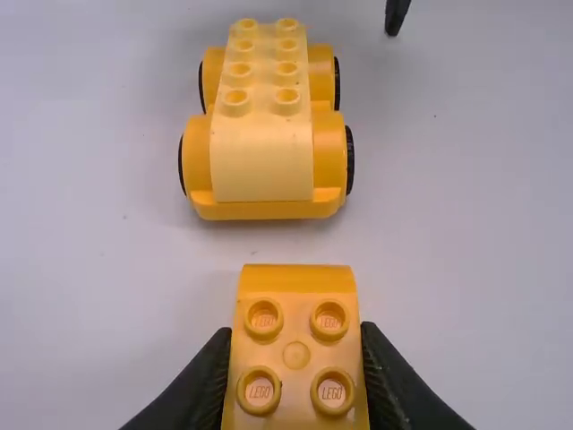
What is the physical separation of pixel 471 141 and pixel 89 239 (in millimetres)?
169

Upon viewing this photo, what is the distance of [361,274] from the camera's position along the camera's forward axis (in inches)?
4.83

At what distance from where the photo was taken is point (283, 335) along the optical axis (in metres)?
0.086

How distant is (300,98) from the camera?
0.363 feet

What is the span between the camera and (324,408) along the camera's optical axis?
2.99 inches

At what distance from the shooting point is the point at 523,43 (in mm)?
212

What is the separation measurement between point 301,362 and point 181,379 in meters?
0.030

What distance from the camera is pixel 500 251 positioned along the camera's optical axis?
5.01 inches

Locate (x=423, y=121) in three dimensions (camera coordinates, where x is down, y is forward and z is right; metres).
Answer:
(-0.047, 0.170, 0.063)

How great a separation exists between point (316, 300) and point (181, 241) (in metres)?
0.065

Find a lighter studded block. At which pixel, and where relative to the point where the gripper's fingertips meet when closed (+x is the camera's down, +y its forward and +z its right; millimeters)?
[261, 152], offset (-55, 15, -11)

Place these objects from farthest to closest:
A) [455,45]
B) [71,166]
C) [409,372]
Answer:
[455,45]
[71,166]
[409,372]

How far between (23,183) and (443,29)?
0.250 m

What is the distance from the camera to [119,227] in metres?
0.136

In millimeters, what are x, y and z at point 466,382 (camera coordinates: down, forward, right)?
(48, 102, 51)

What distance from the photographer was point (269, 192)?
0.114m

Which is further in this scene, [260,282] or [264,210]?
[264,210]

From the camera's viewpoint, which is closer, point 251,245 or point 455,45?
point 251,245
